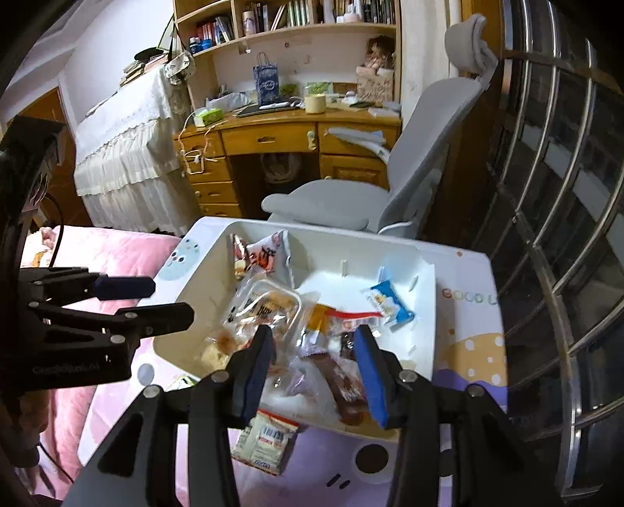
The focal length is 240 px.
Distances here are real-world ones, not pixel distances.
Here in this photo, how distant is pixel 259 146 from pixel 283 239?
2.857ft

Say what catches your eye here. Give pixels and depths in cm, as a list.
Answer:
- brown packet (343, 382): 22.7 cm
- bin (424, 281): 30.8 cm

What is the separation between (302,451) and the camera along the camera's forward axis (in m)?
0.225

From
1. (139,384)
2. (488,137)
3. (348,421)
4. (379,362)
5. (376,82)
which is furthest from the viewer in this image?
(376,82)

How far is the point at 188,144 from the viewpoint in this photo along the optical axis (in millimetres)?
1041

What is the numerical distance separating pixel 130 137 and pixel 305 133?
3.752ft

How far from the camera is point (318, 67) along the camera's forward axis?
1.041m

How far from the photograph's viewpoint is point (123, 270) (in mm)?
626

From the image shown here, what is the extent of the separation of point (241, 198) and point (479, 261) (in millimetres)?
1265

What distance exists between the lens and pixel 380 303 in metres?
0.326

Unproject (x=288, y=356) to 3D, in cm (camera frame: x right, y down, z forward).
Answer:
(-2.9, 10.4, 26.8)

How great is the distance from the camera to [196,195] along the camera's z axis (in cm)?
134.2

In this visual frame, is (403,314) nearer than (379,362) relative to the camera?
No

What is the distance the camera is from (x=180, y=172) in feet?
4.109

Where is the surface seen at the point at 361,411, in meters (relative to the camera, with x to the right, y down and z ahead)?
(0.051, 0.150, 0.215)

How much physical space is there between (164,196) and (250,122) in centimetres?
75.4

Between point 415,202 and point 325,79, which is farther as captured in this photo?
point 325,79

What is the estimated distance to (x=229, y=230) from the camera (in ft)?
1.199
